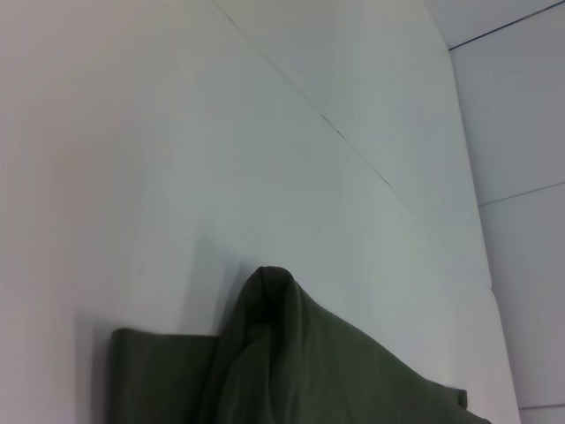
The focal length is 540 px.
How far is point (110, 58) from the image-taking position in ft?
0.974

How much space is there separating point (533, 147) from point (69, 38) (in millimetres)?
985

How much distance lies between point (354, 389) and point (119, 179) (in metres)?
0.235

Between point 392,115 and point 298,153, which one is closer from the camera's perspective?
point 298,153

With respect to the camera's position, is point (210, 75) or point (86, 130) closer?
point (86, 130)

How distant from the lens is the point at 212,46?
390mm

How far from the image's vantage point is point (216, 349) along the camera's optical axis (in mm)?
295

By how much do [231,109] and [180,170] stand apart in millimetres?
88

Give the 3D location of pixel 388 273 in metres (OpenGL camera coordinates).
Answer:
(0.118, -0.061, -0.564)

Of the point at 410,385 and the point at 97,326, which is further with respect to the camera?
the point at 410,385

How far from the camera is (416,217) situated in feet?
2.304

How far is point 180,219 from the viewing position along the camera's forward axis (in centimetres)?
30.9

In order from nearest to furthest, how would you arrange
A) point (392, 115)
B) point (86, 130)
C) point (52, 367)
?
point (52, 367) < point (86, 130) < point (392, 115)

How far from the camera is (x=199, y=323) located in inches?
11.78

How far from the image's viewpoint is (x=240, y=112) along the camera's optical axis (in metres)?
0.397

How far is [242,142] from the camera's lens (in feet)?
1.275

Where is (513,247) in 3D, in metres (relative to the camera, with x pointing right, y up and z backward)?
(0.441, -0.061, -1.012)

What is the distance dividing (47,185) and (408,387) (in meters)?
0.367

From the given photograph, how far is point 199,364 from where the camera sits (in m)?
0.283

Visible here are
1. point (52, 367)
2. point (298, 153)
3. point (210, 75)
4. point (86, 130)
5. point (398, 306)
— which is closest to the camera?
point (52, 367)

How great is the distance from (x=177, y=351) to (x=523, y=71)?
1.067 meters

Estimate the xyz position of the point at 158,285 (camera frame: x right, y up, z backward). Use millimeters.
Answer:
(-61, -37, -281)

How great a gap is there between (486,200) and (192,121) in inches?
34.08
